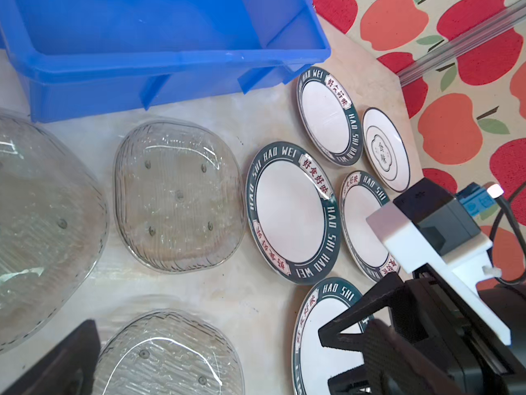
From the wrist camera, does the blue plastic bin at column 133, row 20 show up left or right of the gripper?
Compared with the jaws, the blue plastic bin at column 133, row 20 is off to the left.
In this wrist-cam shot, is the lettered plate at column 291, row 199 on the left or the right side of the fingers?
Relative to the end effector, the lettered plate at column 291, row 199 falls on the right.
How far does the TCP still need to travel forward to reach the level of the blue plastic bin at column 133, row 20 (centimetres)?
Ignoring sideways offset, the blue plastic bin at column 133, row 20 is ahead of the fingertips along the approach axis by 29.0cm.
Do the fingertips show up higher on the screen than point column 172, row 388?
Yes.
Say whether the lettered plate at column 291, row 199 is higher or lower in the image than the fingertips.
The lettered plate at column 291, row 199 is higher in the image.
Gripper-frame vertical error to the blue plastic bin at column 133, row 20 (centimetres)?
The up/down offset of the blue plastic bin at column 133, row 20 from the tool axis, in the gripper's frame, is 9.5cm up.
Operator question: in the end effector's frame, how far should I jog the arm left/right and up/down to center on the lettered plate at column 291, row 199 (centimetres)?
To center the lettered plate at column 291, row 199 on the tool axis, the gripper moves 8.8cm right and 11.5cm down.
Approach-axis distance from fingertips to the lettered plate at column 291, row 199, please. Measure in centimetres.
Only counting the approach direction, the lettered plate at column 291, row 199 is forward of the fingertip plane by 27.1cm.
